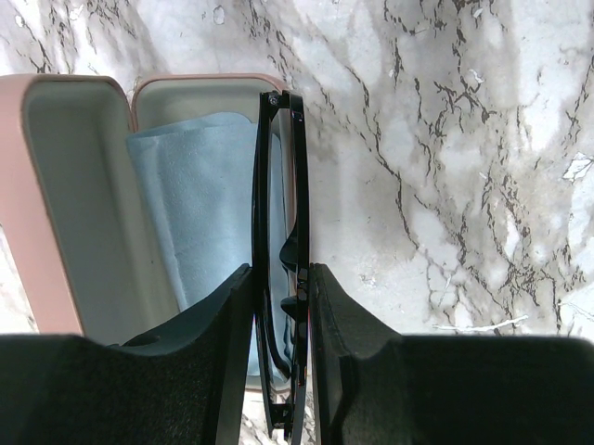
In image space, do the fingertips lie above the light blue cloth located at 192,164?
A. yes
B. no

B

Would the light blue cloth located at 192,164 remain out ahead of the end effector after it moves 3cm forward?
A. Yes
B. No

A

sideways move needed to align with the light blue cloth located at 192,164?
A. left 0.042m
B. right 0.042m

A

